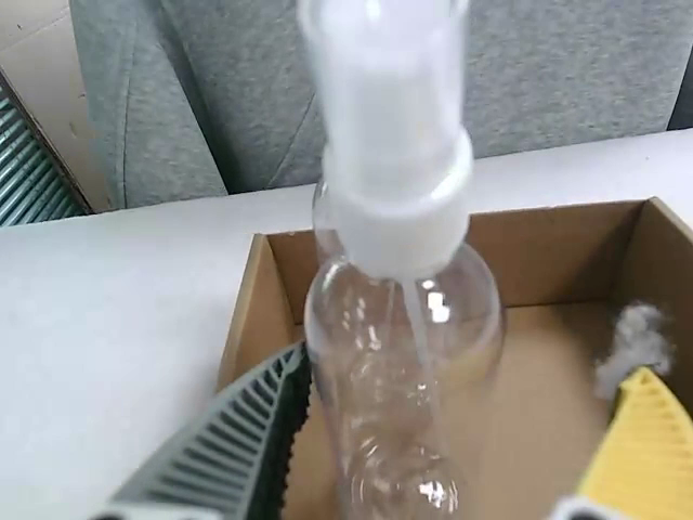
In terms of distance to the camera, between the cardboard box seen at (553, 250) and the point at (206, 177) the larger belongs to the point at (206, 177).
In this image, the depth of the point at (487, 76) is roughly 314 millimetres.
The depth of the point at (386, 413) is 102 millimetres.
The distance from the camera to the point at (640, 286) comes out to 200 millimetres.
